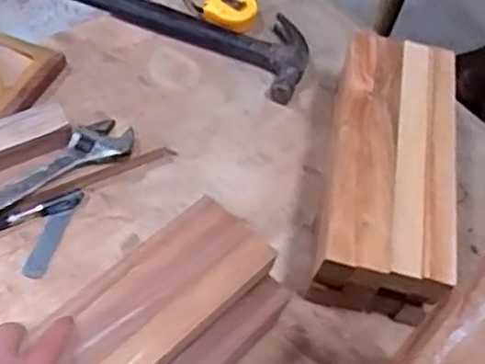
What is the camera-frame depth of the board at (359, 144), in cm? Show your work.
Edges: (362, 33), (346, 280)
Real size parallel to the image plane ≈ 26.1 cm
Apparent size = √((362 - 346)² + (280 - 33)²) = 248 px
Focal length ≈ 690 px
Distance = focal length · real size / apparent size = 690 · 26.1 / 248 = 72.6 cm
